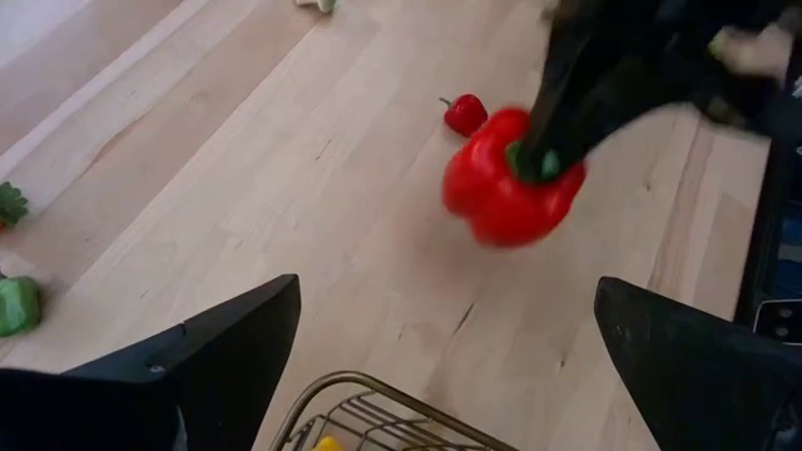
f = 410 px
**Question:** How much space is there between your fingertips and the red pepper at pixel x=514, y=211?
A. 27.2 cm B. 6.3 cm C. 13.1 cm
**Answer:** C

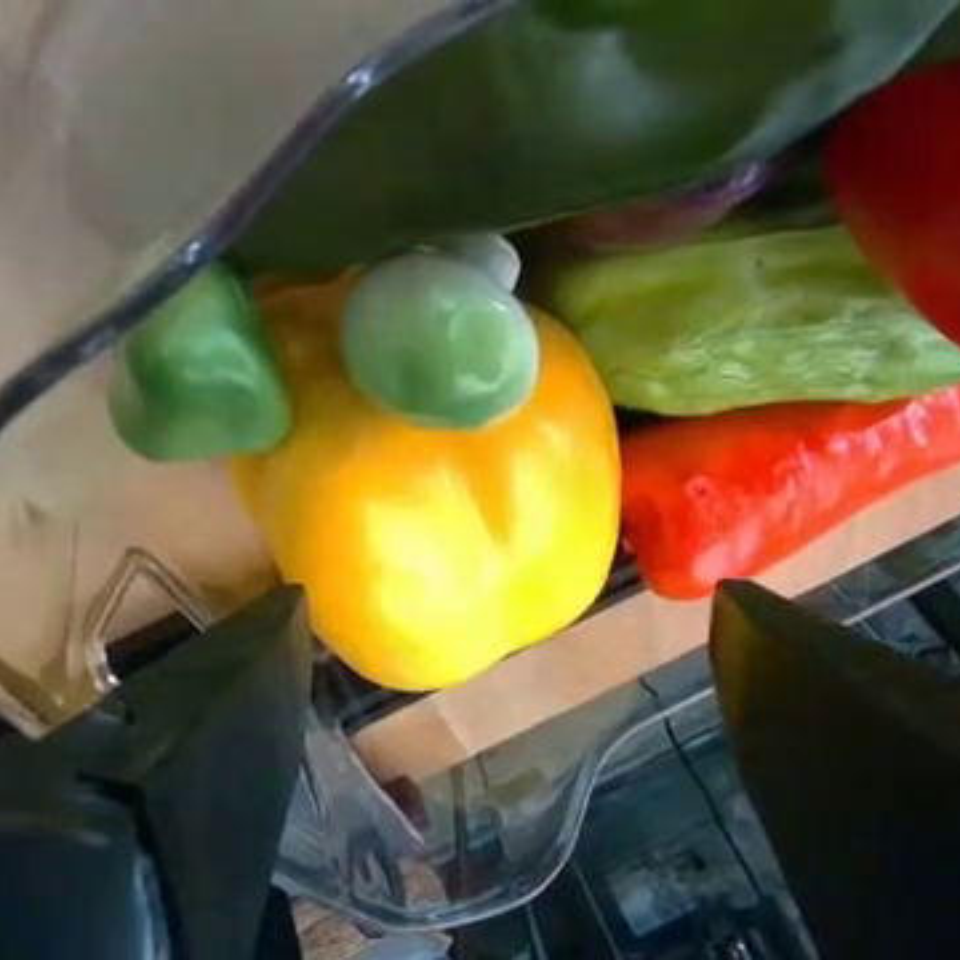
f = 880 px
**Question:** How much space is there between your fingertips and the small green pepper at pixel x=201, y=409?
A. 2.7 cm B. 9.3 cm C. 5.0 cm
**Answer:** C

